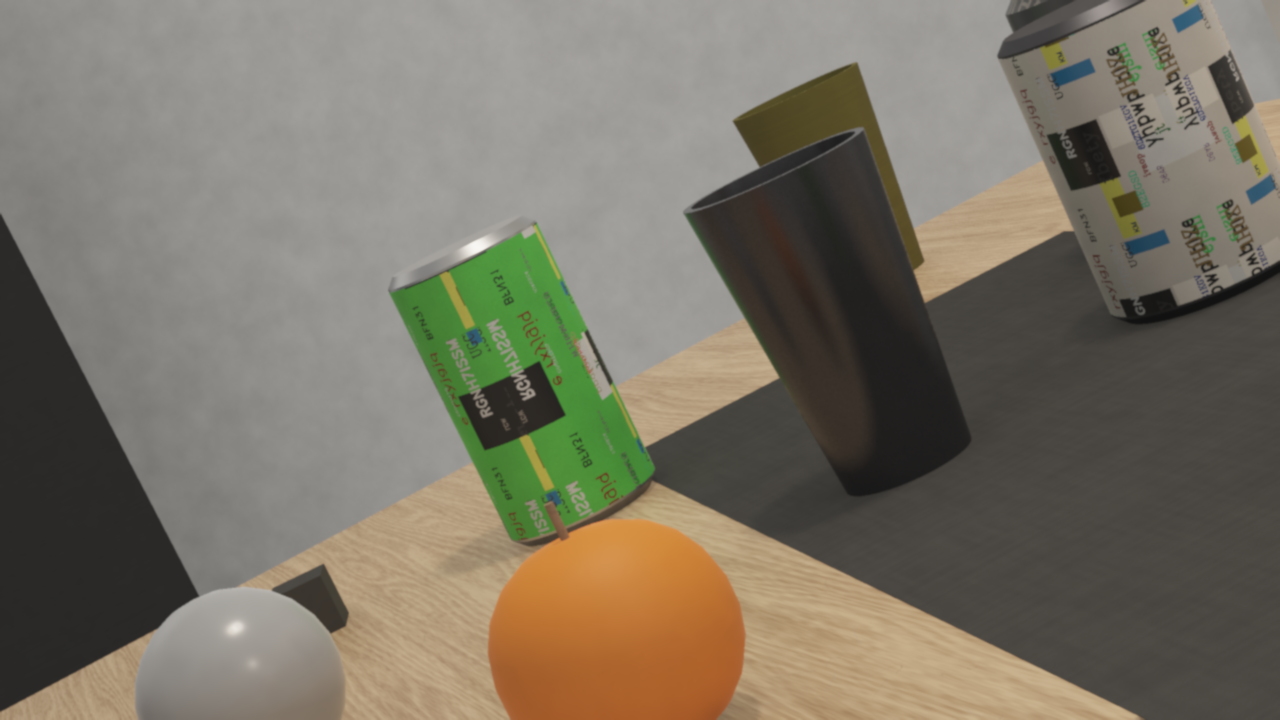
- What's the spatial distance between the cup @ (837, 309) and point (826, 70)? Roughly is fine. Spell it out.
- Two hundred fifty-six centimetres.
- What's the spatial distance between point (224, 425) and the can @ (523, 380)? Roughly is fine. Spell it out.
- Two hundred sixty-five centimetres.
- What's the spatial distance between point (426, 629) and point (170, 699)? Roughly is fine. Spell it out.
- Seventeen centimetres.
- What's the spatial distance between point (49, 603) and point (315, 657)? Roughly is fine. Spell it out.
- Two hundred forty-nine centimetres.
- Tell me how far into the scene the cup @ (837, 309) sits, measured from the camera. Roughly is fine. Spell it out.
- Sixty-eight centimetres.
